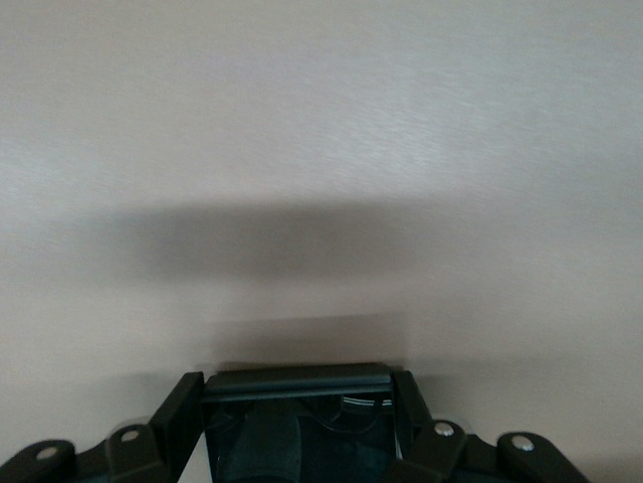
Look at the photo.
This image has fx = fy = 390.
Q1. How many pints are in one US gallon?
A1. 8 pints

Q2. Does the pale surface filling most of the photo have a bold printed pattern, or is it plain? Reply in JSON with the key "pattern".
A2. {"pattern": "plain"}

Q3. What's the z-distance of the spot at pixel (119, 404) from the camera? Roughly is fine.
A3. 15 centimeters

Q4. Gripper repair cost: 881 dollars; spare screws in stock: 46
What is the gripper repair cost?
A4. 881 dollars

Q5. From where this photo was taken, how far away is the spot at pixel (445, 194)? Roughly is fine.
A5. 13 centimeters

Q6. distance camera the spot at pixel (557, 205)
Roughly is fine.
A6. 13 centimeters

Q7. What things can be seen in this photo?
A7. A plain pale surface with soft shadows on it, and a black gripper with metallic screws and a dark, glossy part in the middle.

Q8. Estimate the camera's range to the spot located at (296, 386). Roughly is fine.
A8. 13 centimeters

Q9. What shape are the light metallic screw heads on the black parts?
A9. The screw heads are round.

